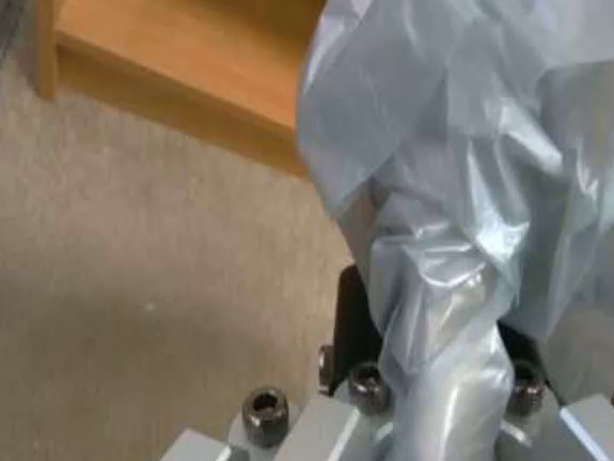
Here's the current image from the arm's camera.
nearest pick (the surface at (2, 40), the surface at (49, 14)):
The surface at (49, 14)
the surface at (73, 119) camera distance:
48.4 cm
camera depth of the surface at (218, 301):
47.8 cm
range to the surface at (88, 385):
41.6 cm
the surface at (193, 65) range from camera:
47.9 cm
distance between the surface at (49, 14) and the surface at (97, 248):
14.0 cm
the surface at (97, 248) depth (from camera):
45.5 cm
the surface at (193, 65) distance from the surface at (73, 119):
11.0 cm
